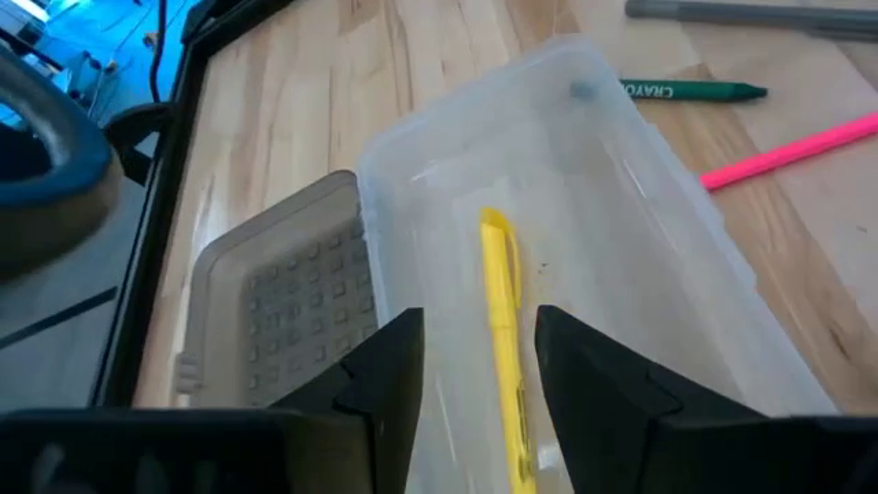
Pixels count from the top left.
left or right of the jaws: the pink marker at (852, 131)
right
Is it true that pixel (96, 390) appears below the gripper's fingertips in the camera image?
yes
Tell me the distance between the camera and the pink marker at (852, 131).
168 mm
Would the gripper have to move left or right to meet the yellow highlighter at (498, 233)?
right
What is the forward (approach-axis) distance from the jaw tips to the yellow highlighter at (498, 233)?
104 mm
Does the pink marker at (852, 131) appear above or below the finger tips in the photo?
above
